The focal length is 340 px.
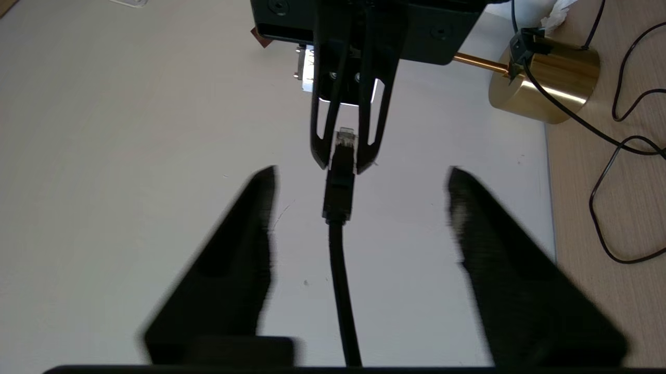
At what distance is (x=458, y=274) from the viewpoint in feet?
1.482

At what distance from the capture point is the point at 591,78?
0.511 m

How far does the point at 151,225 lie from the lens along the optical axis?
0.424 meters

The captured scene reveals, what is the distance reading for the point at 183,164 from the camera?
462mm

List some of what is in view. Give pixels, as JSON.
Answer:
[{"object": "cable", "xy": [337, 249]}]

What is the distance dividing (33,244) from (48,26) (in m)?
0.360

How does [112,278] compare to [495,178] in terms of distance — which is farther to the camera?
[495,178]

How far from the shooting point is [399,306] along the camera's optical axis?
1.389 feet

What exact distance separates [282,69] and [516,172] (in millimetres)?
413

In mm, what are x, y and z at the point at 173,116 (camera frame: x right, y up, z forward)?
(-235, 110, 493)

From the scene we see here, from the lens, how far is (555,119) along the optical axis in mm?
553

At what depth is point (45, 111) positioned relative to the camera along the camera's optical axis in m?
0.465

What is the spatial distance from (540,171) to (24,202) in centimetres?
73.0

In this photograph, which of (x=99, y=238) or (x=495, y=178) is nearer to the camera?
(x=99, y=238)

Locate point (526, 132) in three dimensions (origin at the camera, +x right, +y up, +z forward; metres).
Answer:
(0.332, 0.102, 0.580)

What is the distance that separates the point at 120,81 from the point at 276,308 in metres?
0.408

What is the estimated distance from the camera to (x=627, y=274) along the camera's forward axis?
1.272 ft
